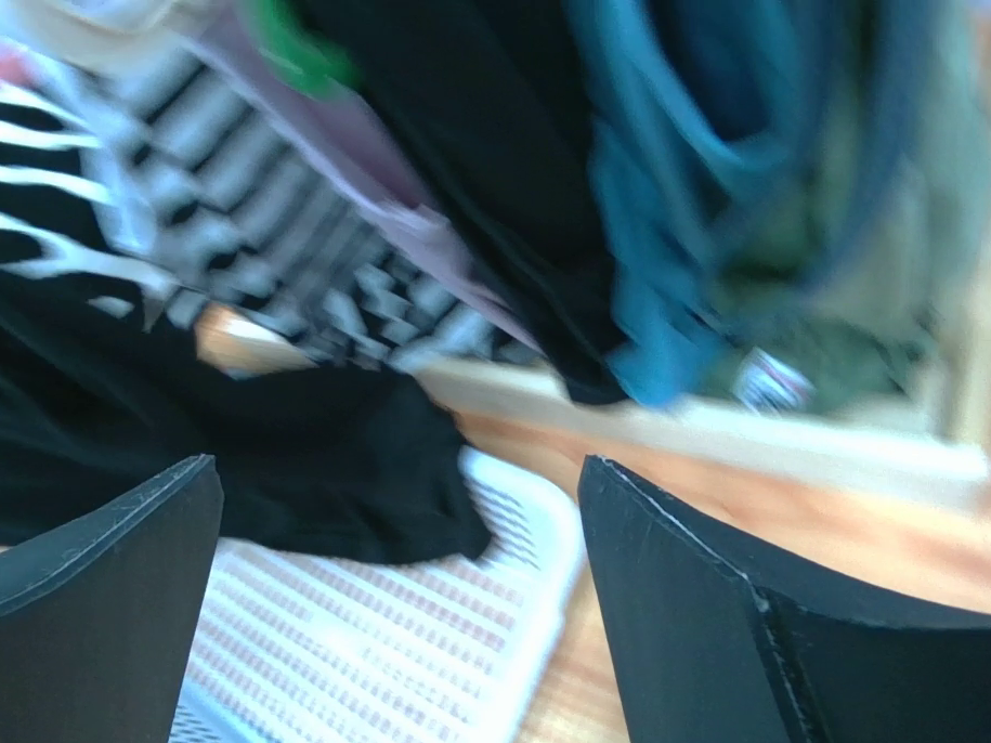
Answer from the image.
Suppose the left side of the image were blacked out. Would the part of the zebra-print fabric at pixel <132, 196> be hidden?
A. yes
B. no
A. yes
After flipping this image so left swaps with right, is the mauve garment at pixel <335, 131> on the left or right?
A. right
B. left
A. right
